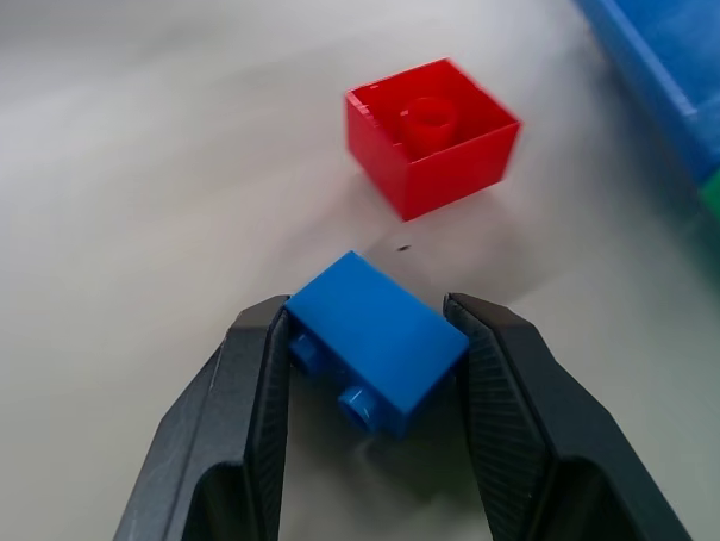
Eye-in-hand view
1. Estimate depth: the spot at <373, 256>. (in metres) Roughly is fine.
Approximately 0.12 m.
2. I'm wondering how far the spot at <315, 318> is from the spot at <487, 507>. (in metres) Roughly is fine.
Approximately 0.04 m.
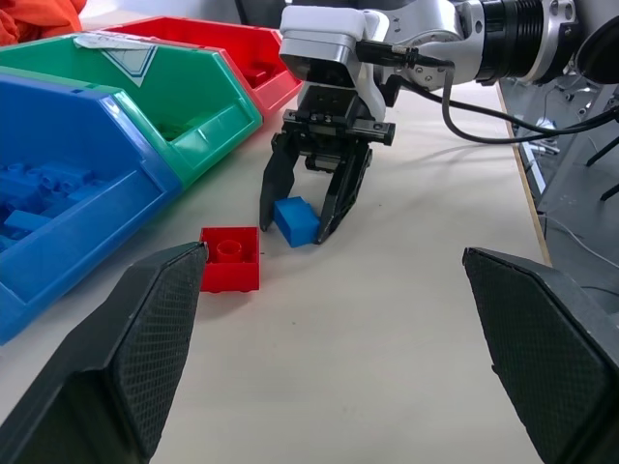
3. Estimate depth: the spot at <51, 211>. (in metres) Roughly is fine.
Approximately 0.22 m.
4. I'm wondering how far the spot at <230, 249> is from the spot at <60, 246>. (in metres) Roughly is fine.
Approximately 0.08 m.
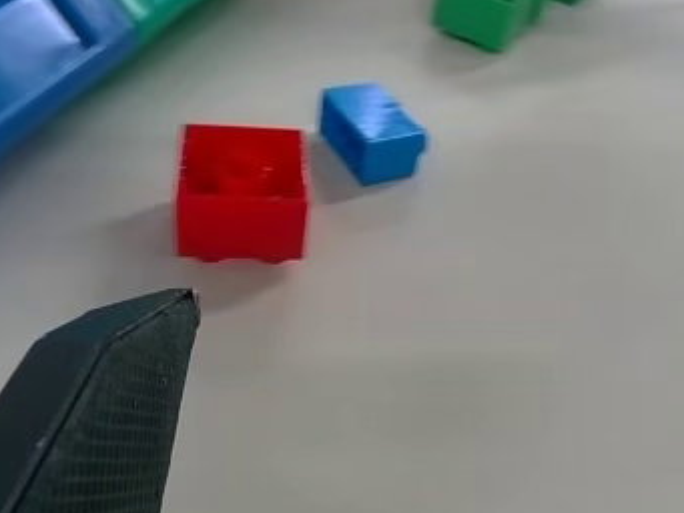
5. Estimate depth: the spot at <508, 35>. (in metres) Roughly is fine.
Approximately 0.30 m.
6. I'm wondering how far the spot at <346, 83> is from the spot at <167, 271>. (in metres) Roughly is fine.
Approximately 0.11 m.
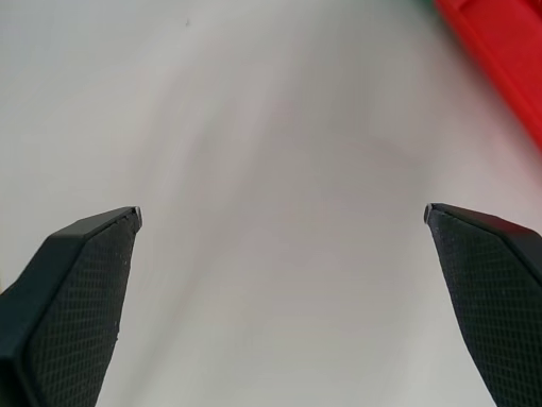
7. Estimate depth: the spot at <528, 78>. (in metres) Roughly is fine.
Approximately 0.18 m.
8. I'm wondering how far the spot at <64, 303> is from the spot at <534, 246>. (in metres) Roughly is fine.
Approximately 0.08 m.
